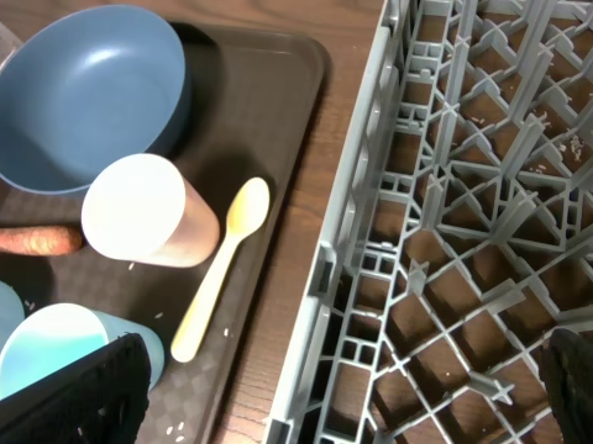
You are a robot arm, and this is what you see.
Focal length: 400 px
gripper tip distance to the light-blue cup at (66, 331) ... 256 mm
